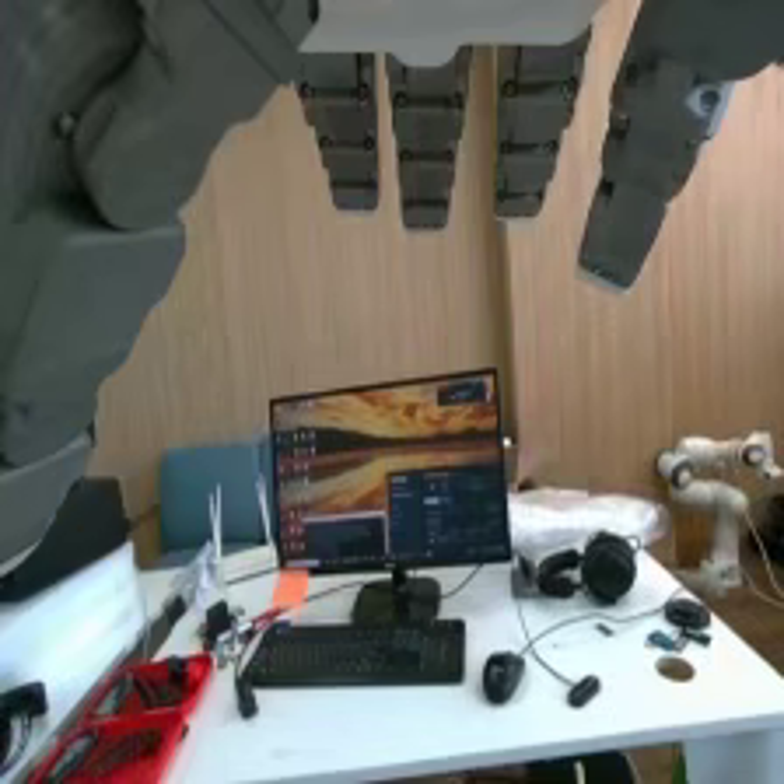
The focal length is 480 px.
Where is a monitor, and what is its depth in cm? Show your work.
Location: (397, 477)
Edges: (274, 498), (501, 481)
Apparent size = sqrt((501 - 274)**2 + (498 - 481)**2) = 228 px
Real size ~ 53.0 cm
Depth = focal length * real size / apparent size = 480 * 53.0 / 228 = 111.6 cm
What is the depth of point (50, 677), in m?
1.01
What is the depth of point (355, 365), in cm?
271.5
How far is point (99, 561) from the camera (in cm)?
118.6
